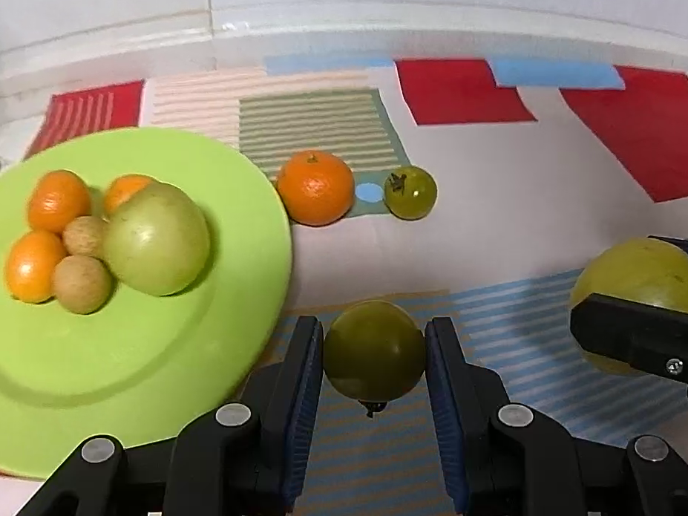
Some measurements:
(1) What's the range from the camera to the orange at (x=314, y=183)? A rough figure will do.
Solution: 0.23 m.
(2) From this photo, how wide is the orange at (x=314, y=183)? A rough figure will do.
Solution: 0.04 m.
(3) From where this photo was taken, how far away is the green fruit at (x=157, y=237)? A rough figure will do.
Solution: 0.17 m.
